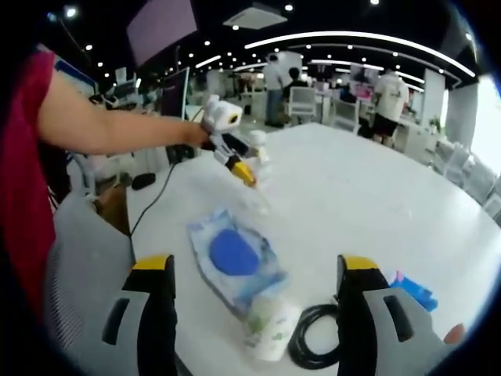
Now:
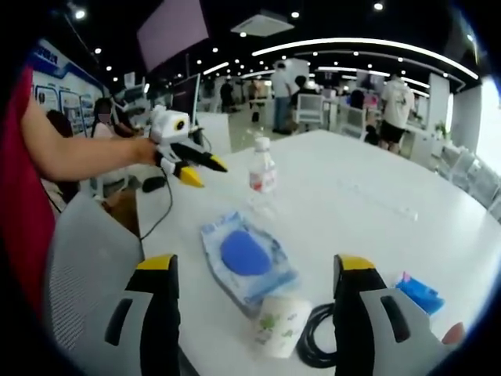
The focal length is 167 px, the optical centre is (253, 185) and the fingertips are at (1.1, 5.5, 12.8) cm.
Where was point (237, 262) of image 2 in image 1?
[226, 262]
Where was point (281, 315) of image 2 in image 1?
[270, 317]
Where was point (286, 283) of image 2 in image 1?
[275, 283]
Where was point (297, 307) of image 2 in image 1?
[286, 309]
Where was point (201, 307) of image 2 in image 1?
[191, 308]
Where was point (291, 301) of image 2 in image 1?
[281, 303]
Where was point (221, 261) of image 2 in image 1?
[209, 260]
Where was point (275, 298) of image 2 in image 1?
[264, 299]
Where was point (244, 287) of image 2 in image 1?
[233, 287]
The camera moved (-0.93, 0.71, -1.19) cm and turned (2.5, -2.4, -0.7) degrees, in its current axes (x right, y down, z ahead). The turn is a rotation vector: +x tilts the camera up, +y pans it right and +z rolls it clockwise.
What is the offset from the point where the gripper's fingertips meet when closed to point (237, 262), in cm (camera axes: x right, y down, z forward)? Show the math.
Match in image 1: (226, 262)
Lens distortion: small
With the camera's turn undone = (226, 262) rotated by (-2.5, 2.4, 0.7) degrees = (232, 270)
Disparity in y = 270 − 262 = 8 px, too small to triangulate
Depth ≈ 26.8 cm
Right of the camera ≈ -2.9 cm
Down from the camera ≈ 13.6 cm
Offset = (right, down, depth) − fingertips = (-2.9, 13.6, 26.8) − (1.1, 5.5, 12.8) = (-4.0, 8.1, 14.0) cm
Between the fingers? no
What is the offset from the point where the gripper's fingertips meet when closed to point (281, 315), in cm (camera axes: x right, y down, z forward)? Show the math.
Match in image 1: (270, 317)
Lens distortion: too large to triangulate
Depth ≈ 14.6 cm
Right of the camera ≈ 3.1 cm
Down from the camera ≈ 15.0 cm
Offset = (right, down, depth) − fingertips = (3.1, 15.0, 14.6) − (1.1, 5.5, 12.8) = (2.0, 9.5, 1.8) cm
Between the fingers? no
